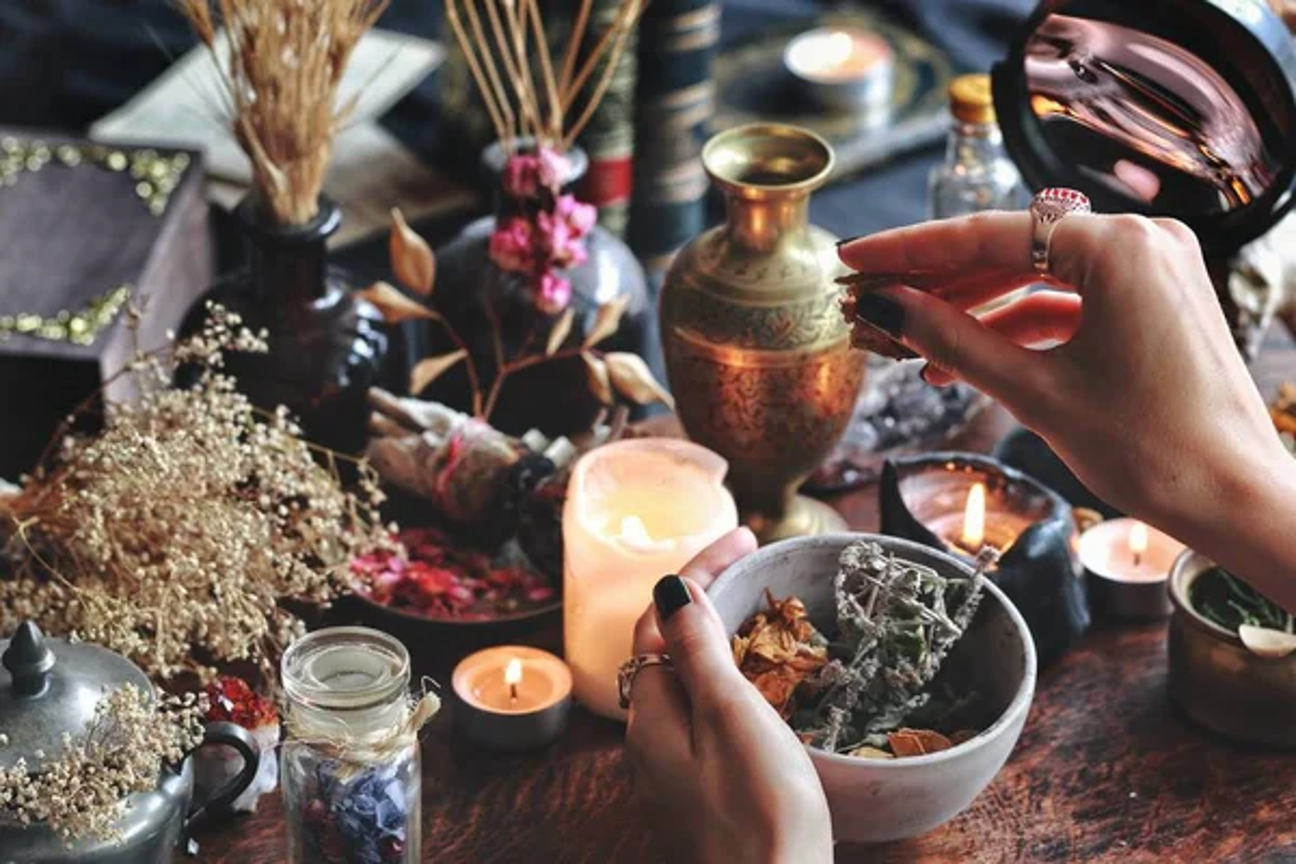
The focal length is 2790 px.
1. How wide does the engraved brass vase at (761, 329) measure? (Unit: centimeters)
6.6 centimeters
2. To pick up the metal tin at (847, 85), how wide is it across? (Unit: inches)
1.7 inches
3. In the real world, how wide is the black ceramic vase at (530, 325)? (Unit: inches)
3.6 inches
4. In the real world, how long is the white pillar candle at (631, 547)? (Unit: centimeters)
9.6 centimeters
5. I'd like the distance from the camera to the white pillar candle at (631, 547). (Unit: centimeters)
94.2 centimeters
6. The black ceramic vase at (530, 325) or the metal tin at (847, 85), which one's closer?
the black ceramic vase
